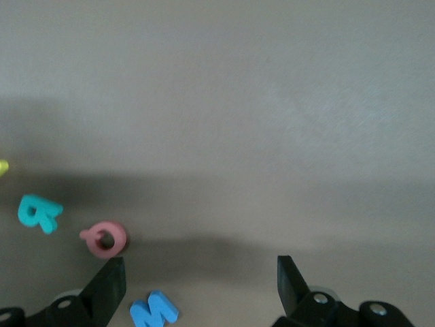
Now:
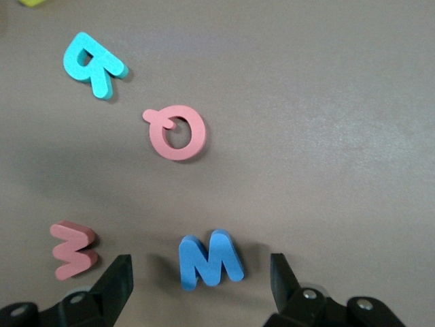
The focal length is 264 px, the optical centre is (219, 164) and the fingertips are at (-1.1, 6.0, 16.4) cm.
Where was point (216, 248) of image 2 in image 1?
[153, 305]
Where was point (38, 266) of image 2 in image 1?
out of view
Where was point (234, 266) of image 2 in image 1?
[168, 313]
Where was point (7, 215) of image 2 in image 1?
out of view
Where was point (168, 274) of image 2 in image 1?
out of view
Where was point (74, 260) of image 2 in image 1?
out of view
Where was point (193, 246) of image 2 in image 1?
[139, 308]
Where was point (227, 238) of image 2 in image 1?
[159, 296]
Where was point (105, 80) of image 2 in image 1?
[49, 220]
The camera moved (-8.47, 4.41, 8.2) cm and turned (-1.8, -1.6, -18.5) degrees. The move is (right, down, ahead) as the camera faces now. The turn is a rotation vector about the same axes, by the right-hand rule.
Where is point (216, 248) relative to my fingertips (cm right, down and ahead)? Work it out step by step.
Match in image 1: (153, 305)
Lens distortion: small
Corrected for the turn = (153, 305) rotated by (1.8, 1.6, 18.5) degrees = (123, 267)
Shift in x = 123 - 216 = -93 px
Pixels from centre = 123 - 219 = -96 px
Depth = (focal length * move right - pixels from centre * move ahead) / shift = (264 * (-8.47) - (-96) * 8.2) / (-93) = (-2236.08 - (-787.2)) / (-93) = -1448.88 / (-93) = 15.6 cm
Right of the camera = (x - centre x) * depth / focal length = (216 - 219) * 15.6 / 264 = -0.2 cm
Down from the camera = (y - centre y) * depth / focal length = (248 - 164) * 15.6 / 264 = 5.0 cm
From the fingertips = (right, down, depth) - fingertips = (-0.2, 5.0, 15.6) - (-1.1, 6.0, 16.4) = (0.9, -1.0, -0.8) cm
If I closed now, would that point be between the fingertips? maybe
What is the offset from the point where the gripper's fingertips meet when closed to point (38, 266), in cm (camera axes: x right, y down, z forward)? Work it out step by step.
Match in image 1: out of view, so can't triangulate
Depth by eye ≈ 16.8 cm
Right of the camera ≈ -11.7 cm
Down from the camera ≈ 6.5 cm
From the fingertips = (right, down, depth) - fingertips = (-11.7, 6.5, 16.8) - (-1.1, 6.0, 16.4) = (-10.6, 0.5, 0.4) cm
If I closed now, would that point be between the fingertips? no
